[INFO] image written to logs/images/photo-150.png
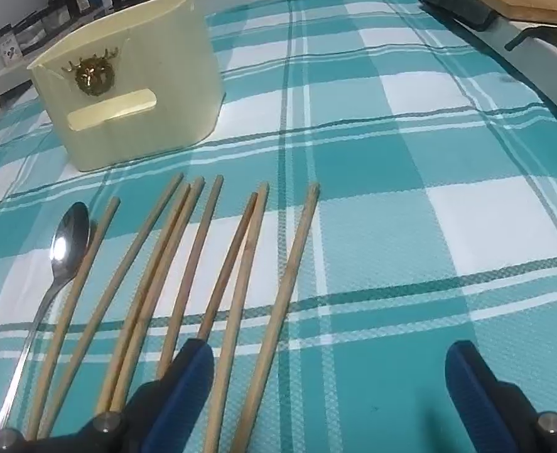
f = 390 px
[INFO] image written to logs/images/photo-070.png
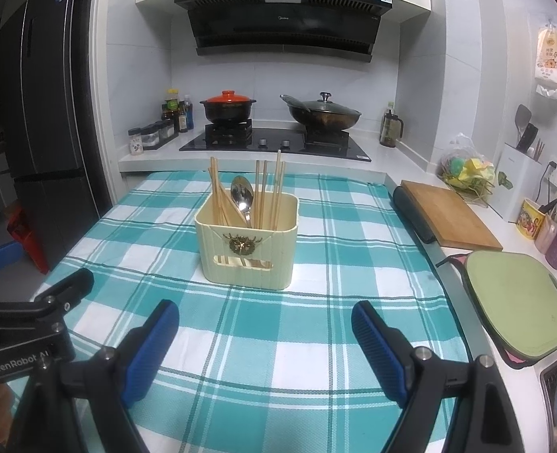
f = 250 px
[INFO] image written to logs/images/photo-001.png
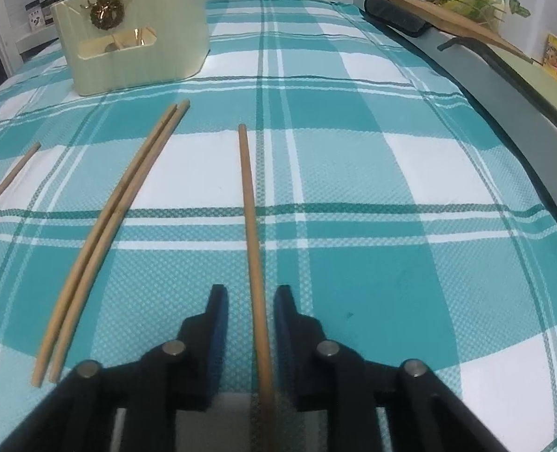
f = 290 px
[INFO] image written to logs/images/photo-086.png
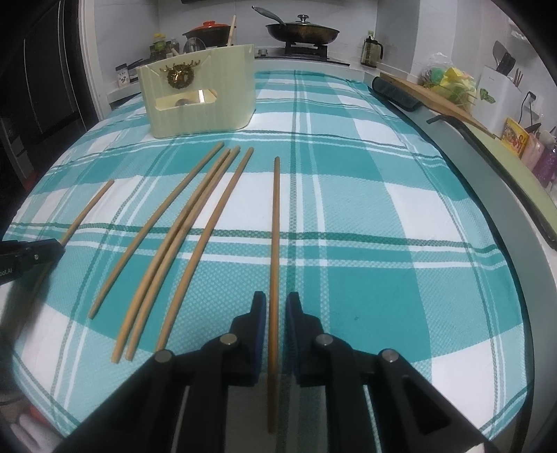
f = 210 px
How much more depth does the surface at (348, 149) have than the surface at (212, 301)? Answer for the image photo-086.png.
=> The difference in camera distance, the surface at (348, 149) minus the surface at (212, 301), is 11.3 cm.
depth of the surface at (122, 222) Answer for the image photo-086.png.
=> By my estimate, the surface at (122, 222) is 16.6 cm from the camera.
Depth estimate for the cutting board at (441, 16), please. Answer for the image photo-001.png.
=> The cutting board at (441, 16) sits 27.6 cm from the camera.
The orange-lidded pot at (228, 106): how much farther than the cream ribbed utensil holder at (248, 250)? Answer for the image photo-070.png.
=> How much farther the orange-lidded pot at (228, 106) is than the cream ribbed utensil holder at (248, 250) from the camera: 55.5 cm.
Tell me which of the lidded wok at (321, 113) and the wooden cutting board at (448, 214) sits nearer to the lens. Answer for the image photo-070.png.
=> Of the lidded wok at (321, 113) and the wooden cutting board at (448, 214), nearest the camera position is the wooden cutting board.
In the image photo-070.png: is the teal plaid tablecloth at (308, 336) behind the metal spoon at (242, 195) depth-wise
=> Nope
